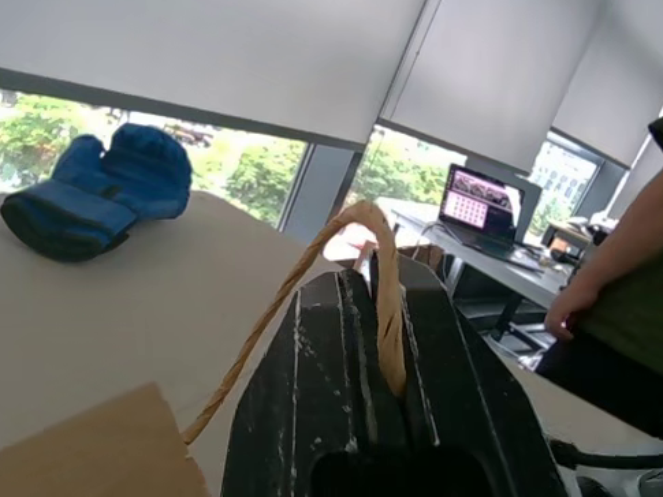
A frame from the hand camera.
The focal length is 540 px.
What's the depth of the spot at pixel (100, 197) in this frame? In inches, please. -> 24.0 in
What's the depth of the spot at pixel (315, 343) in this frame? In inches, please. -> 2.7 in
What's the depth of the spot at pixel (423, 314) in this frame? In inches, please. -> 2.8 in
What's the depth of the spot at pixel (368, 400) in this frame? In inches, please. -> 2.4 in
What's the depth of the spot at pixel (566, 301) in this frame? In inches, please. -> 42.8 in
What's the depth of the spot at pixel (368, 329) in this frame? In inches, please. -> 2.8 in
